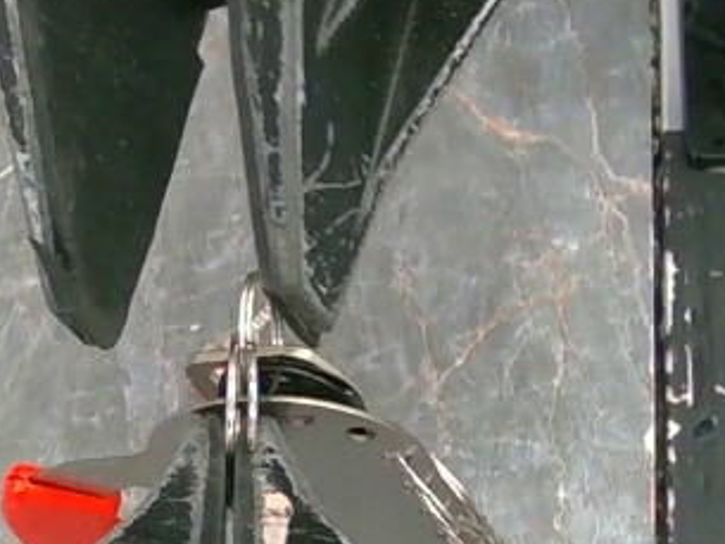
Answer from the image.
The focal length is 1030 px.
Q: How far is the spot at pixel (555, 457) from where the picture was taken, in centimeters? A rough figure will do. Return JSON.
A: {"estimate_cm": 46}
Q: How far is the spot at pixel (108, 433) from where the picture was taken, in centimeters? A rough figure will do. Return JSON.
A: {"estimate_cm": 50}
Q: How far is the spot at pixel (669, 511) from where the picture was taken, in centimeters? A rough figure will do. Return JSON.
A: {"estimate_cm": 44}
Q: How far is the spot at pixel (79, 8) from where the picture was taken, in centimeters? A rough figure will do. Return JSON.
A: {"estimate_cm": 16}
